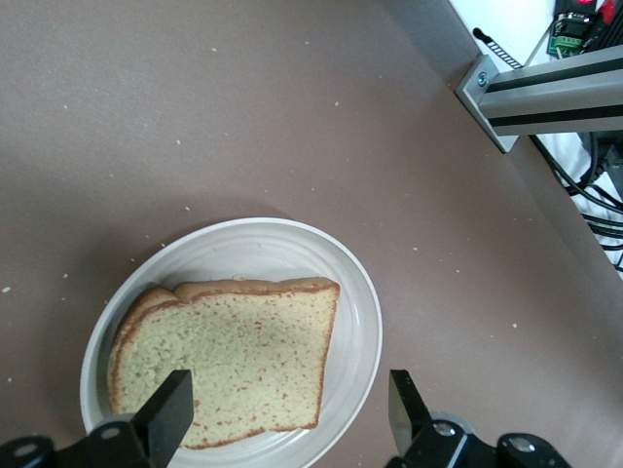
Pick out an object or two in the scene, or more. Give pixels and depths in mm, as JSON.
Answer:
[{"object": "beige plate", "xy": [360, 322], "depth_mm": 298}]

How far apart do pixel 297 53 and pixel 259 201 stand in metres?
0.101

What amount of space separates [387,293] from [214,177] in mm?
173

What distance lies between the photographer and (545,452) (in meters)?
0.095

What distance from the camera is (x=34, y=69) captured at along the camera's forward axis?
0.191 m

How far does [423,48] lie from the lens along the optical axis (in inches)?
11.47

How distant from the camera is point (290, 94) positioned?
0.826ft

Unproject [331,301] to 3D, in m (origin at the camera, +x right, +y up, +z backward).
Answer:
(0.012, -0.045, -0.271)

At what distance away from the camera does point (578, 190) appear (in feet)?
1.289

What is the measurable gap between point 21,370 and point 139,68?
0.605 feet

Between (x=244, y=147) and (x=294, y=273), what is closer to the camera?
(x=244, y=147)

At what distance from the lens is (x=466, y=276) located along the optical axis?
1.189ft

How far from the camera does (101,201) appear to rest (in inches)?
8.47

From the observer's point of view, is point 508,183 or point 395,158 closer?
point 395,158

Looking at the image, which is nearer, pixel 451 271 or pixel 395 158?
pixel 395 158

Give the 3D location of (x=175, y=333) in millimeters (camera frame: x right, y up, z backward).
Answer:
(-83, -57, -223)

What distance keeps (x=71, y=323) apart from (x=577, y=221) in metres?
0.495

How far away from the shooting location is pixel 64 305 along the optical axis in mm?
217
